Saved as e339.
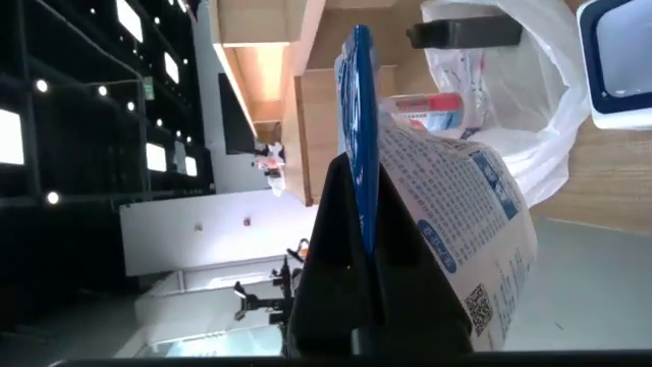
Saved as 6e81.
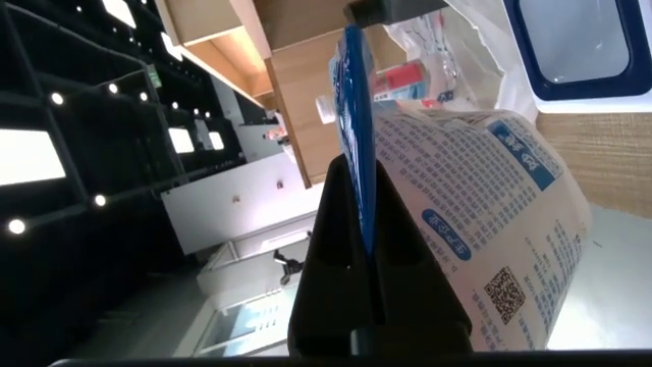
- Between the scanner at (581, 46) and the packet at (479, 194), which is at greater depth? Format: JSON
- {"value": "scanner"}
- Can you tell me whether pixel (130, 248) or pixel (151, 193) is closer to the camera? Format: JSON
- {"value": "pixel (130, 248)"}
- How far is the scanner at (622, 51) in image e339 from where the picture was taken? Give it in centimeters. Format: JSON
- {"value_cm": 25.4}
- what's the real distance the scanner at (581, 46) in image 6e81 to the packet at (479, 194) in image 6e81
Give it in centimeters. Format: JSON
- {"value_cm": 13.3}
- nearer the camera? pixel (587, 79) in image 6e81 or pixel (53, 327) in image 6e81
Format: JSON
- {"value": "pixel (587, 79) in image 6e81"}
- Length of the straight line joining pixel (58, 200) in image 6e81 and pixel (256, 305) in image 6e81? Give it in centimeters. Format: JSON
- {"value_cm": 245.5}
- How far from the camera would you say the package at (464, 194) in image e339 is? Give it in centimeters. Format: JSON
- {"value_cm": 14.0}
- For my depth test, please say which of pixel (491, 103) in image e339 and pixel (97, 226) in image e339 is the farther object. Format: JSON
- {"value": "pixel (97, 226) in image e339"}
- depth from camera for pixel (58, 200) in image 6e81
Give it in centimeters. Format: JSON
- {"value_cm": 329.2}
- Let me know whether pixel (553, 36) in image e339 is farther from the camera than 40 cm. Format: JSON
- {"value": false}
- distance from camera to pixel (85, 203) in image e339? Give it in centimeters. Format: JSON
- {"value_cm": 408.7}
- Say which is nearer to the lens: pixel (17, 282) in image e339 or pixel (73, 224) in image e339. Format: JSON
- {"value": "pixel (17, 282) in image e339"}
